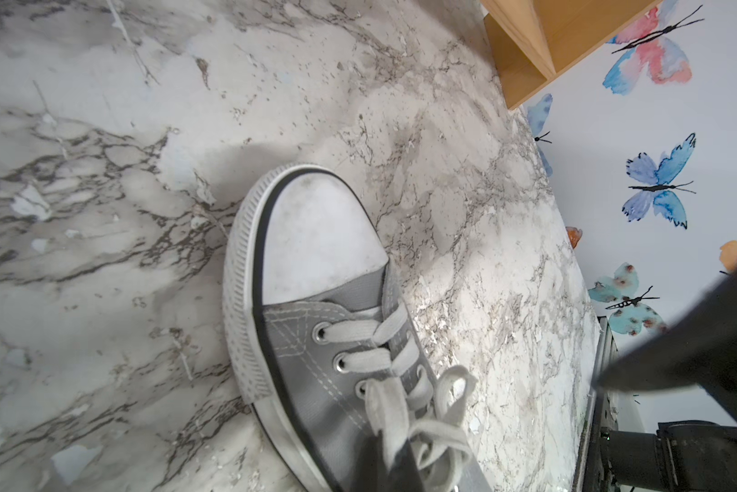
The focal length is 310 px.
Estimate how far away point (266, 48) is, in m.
0.183
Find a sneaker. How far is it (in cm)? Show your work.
Position in the image: (337, 379)
Opposite edges: (268, 437), (418, 340)
Size in pixels = sqrt((418 - 268)^2 + (437 - 340)^2) = 179 px
Physical size: about 7.6 cm
Distance from the camera = focal length * physical size / size in pixels = 310 * 7.6 / 179 = 13.2 cm
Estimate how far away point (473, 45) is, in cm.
44.3
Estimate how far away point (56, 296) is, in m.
0.102
